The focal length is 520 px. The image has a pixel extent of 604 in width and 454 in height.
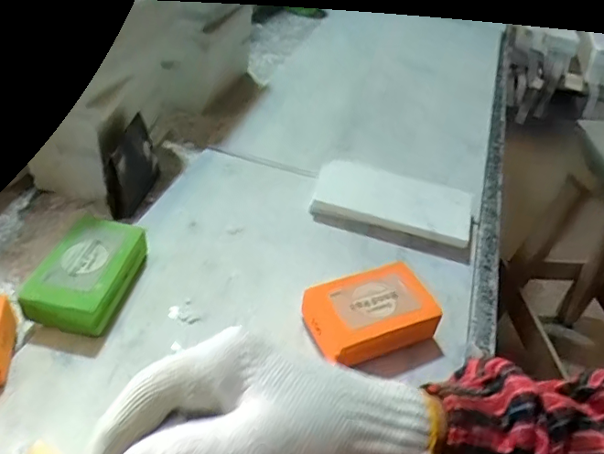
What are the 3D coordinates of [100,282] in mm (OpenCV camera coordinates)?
(-149, 41, 386)

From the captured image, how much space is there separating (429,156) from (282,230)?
0.362 meters

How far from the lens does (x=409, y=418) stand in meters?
0.234

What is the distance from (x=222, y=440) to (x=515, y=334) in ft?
4.413

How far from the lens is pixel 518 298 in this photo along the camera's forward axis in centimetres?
139.6

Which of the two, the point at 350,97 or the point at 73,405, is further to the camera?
the point at 350,97

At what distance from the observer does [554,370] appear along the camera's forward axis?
1409 mm

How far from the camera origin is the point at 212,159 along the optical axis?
1.961ft

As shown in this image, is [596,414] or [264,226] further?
[264,226]

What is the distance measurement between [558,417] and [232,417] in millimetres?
162

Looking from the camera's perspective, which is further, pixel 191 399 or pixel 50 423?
pixel 50 423

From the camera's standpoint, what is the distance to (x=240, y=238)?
19.70 inches

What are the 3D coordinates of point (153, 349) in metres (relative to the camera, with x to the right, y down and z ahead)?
(-0.108, 0.089, 0.380)

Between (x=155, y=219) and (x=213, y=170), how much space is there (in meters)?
0.117

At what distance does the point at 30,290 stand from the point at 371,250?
29.1cm

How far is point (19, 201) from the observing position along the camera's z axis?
507mm

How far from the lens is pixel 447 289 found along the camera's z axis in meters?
0.473

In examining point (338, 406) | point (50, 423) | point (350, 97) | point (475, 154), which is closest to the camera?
point (338, 406)

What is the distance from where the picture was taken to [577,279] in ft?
4.796

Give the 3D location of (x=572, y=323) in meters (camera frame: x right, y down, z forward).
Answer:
(0.833, 0.297, 1.604)

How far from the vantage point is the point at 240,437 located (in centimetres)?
20.8

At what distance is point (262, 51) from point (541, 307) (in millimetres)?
1160

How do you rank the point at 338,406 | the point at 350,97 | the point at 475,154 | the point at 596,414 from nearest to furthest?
the point at 338,406 → the point at 596,414 → the point at 475,154 → the point at 350,97
